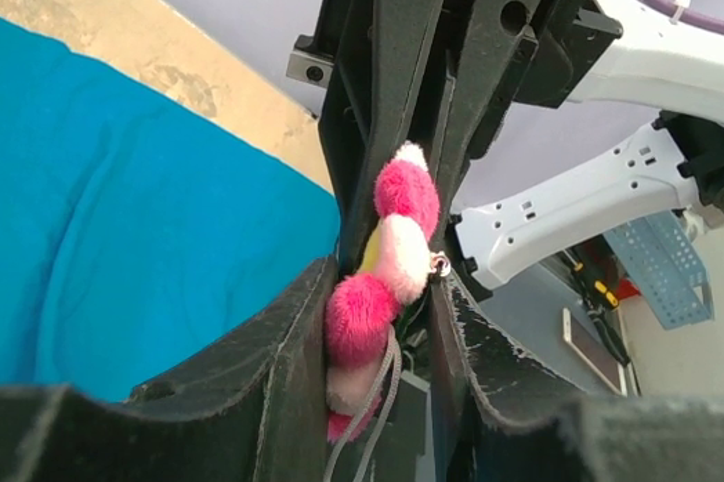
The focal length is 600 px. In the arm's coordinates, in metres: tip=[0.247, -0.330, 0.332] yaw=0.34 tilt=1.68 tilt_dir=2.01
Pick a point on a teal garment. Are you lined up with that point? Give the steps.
Teal garment: pixel (62, 232)
Spot straight below the gripper: (384, 272)
Gap right in the picture ≈ -0.049 m
Gap up in the picture ≈ 0.205 m
Picture right, in the arm's axes = (cos(yaw), sin(yaw)) = (cos(0.34), sin(0.34)) = (0.943, 0.333)
Picture up, in the arm's axes = (-sin(yaw), cos(yaw)) = (-0.333, 0.943)
Move = gap right · picture right + gap up · picture up = -0.049 · (0.943, 0.333) + 0.205 · (-0.333, 0.943) = (-0.114, 0.177) m
Target = tip + move = (0.247, -0.330) + (-0.114, 0.177) = (0.133, -0.153) m
Length of the move = √((-0.114)² + 0.177²) = 0.211 m
Lined up (within 0.02 m)? 0.211 ≥ 0.02, so no
